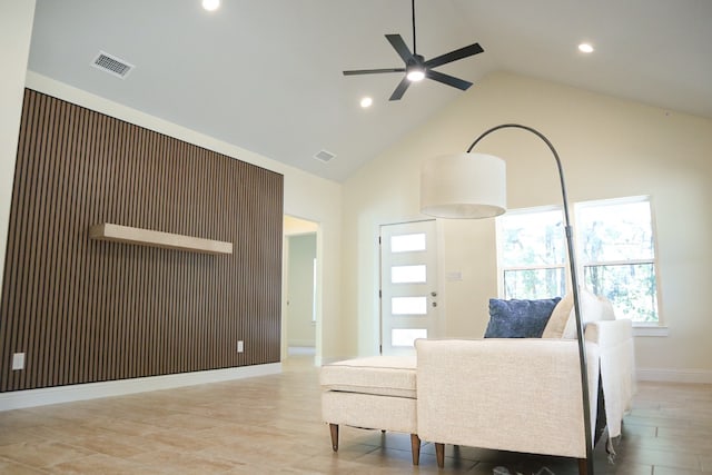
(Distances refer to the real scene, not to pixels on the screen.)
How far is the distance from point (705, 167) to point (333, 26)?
432 cm

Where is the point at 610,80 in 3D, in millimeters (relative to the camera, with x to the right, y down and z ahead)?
(2850, -1759, 5547)

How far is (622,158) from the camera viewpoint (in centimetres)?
588

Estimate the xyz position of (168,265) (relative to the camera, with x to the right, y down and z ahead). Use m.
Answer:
(-1.98, 0.29, 5.23)

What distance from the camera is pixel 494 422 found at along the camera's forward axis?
2.27 metres

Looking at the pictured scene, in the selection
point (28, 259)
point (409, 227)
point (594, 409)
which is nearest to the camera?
point (594, 409)

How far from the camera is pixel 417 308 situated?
7.21 metres

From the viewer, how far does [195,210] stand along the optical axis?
5.59 metres

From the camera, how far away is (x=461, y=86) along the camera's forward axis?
14.6 ft

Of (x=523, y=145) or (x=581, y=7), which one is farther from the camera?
(x=523, y=145)

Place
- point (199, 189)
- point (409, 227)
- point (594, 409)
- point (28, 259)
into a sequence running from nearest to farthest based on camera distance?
1. point (594, 409)
2. point (28, 259)
3. point (199, 189)
4. point (409, 227)

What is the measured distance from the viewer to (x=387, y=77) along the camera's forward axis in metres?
6.23

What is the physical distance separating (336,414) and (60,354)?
112 inches

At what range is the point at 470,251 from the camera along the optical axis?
6.77 metres

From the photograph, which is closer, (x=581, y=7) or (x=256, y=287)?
(x=581, y=7)

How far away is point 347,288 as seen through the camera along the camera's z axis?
781 centimetres

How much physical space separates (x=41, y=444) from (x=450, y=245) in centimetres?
527

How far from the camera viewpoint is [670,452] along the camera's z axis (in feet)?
8.75

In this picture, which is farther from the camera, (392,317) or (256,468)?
(392,317)

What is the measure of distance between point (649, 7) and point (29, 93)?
508cm

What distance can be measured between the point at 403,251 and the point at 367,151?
1.64 meters

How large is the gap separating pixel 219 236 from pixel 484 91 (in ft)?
13.6

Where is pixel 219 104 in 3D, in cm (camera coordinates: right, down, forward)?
(-151, -148, 548)
